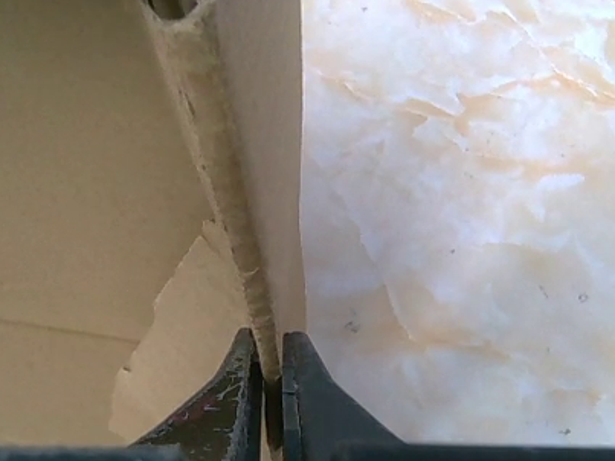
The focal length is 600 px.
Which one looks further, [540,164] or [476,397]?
[540,164]

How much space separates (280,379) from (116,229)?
4.03 inches

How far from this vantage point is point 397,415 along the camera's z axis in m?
0.223

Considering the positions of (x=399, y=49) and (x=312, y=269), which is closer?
(x=312, y=269)

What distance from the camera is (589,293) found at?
0.231 meters

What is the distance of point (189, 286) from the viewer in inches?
6.40

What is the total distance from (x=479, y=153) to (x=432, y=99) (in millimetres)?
31

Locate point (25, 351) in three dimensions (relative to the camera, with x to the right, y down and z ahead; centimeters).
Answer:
(-11.7, 5.0, 23.9)

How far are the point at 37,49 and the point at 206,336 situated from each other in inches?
3.30

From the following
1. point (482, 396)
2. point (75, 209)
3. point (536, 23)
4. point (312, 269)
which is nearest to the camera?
point (75, 209)

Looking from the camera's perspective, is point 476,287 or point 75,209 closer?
point 75,209

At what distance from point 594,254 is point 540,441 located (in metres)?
0.076

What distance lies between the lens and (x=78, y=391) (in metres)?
0.231

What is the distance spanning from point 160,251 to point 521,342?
138mm

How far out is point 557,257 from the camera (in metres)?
0.237

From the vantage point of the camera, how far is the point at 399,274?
239mm

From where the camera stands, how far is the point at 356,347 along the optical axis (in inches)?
9.12

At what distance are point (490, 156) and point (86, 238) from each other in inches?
6.40

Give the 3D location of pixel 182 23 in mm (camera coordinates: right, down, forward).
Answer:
(-14, -23, 69)

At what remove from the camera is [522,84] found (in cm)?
26.1

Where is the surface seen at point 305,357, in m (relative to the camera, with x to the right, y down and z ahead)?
(0.000, 0.027, 0.123)

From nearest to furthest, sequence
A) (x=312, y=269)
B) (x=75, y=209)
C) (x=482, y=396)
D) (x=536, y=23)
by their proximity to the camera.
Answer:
(x=75, y=209), (x=482, y=396), (x=312, y=269), (x=536, y=23)

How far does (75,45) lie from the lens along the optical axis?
0.473ft
